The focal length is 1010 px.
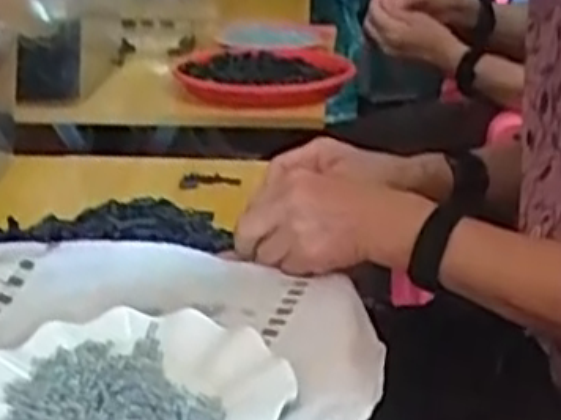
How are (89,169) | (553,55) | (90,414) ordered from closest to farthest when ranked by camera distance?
(90,414), (553,55), (89,169)

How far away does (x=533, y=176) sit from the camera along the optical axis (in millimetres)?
835

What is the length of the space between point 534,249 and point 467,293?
62 mm

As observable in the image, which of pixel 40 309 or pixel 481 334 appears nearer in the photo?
pixel 40 309

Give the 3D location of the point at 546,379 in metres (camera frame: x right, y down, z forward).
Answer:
(0.215, 0.138, 0.816)

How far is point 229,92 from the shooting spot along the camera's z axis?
1.25 m

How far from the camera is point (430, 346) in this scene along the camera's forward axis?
0.84m

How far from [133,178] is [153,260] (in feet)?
0.96

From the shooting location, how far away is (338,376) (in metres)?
0.64

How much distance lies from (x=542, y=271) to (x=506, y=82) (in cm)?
58.4

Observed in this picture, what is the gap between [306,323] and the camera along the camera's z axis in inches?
27.09

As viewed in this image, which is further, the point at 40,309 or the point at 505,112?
the point at 505,112

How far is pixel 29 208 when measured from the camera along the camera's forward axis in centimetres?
107.7

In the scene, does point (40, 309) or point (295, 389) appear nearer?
point (295, 389)

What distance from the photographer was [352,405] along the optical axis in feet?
2.00

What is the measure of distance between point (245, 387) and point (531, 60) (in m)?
0.41

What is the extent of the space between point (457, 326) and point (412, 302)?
2.39 inches

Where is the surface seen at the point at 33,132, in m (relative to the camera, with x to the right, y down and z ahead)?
(-0.325, -0.102, 1.334)

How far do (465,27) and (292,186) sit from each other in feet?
2.06

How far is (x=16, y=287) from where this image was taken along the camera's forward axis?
0.74 m

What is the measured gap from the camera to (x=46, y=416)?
565mm

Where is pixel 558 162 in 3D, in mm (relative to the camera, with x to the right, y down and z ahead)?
(222, -38, 810)

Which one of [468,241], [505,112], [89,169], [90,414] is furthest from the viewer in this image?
[505,112]
